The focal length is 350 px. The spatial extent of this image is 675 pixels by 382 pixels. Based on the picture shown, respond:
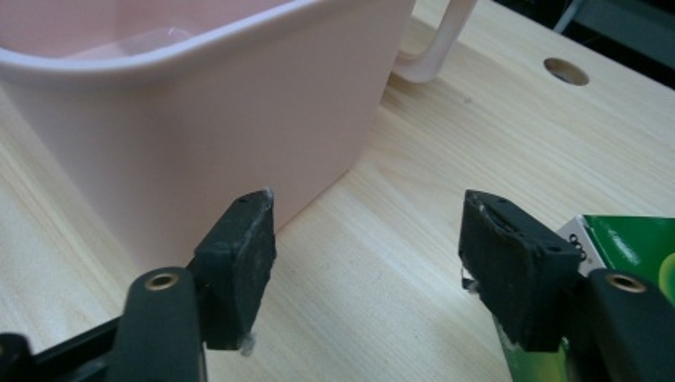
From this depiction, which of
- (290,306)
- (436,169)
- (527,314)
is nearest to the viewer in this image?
(527,314)

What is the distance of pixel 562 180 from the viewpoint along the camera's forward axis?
0.849 ft

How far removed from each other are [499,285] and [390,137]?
0.184 metres

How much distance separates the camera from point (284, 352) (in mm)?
157

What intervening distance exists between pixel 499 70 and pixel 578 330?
1.087 feet

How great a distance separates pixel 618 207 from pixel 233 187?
278 mm

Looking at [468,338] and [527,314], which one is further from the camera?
[468,338]

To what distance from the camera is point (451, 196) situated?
0.231m

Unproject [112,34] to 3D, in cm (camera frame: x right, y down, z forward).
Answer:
(-18.0, -12.5, 27.4)

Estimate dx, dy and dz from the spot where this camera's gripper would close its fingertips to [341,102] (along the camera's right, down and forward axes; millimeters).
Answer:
(-7, -47, 46)

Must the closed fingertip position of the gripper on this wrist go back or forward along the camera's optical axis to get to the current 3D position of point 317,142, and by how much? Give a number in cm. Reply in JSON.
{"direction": "forward", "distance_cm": 5.2}

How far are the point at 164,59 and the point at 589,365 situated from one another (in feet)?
0.334

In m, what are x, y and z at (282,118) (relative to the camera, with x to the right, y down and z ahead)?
(-0.020, -0.026, 0.127)

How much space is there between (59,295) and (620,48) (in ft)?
7.037

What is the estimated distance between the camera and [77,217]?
0.591 feet

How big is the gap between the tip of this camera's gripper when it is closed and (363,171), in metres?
0.121

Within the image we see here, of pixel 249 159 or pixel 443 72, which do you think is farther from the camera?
pixel 443 72

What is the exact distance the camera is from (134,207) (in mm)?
105

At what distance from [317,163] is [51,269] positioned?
137 millimetres

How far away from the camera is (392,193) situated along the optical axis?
223mm

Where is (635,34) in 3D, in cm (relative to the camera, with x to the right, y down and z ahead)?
(117.0, -61.2, 134.7)

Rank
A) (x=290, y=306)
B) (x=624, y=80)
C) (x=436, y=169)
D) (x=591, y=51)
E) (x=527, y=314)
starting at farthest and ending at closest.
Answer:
(x=591, y=51)
(x=624, y=80)
(x=436, y=169)
(x=290, y=306)
(x=527, y=314)

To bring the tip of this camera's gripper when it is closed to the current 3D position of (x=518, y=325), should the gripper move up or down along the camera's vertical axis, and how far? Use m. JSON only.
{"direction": "down", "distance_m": 0.022}

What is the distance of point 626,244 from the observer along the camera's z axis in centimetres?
12.8

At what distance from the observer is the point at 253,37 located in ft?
0.291

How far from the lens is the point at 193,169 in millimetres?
104
